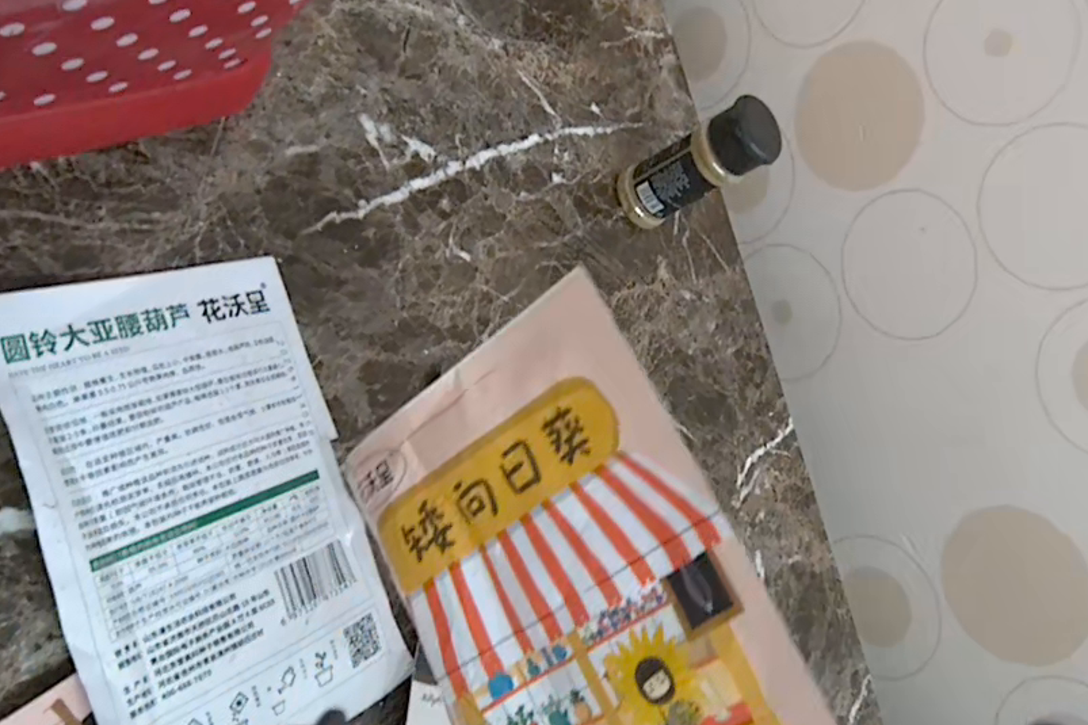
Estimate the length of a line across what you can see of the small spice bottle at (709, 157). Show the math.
Real size ≈ 11.0 cm
Edge pixels: (624, 211), (774, 118)
Apparent size = √((774 − 624)² + (211 − 118)²) = 176 px
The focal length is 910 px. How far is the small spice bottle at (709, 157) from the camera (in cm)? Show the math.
Depth = focal length × real size / apparent size = 910 × 11.0 / 176 = 56.9 cm
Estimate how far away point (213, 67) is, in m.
0.337
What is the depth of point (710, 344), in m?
0.606
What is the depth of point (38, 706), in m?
0.274
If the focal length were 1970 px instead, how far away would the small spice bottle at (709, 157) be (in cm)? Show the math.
Depth = focal length × real size / apparent size = 1970 × 11.0 / 176 = 123.1 cm
